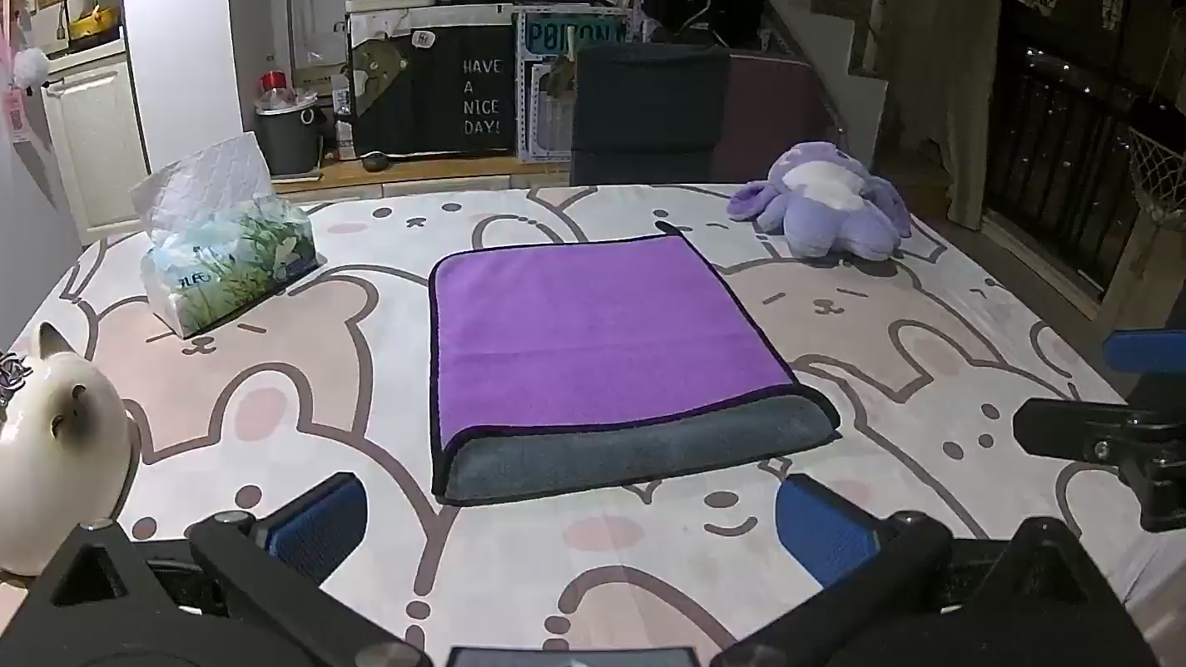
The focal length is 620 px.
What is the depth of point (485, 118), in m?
2.225
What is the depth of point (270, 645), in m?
0.058
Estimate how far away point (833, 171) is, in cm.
71.8
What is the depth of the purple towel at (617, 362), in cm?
53.4
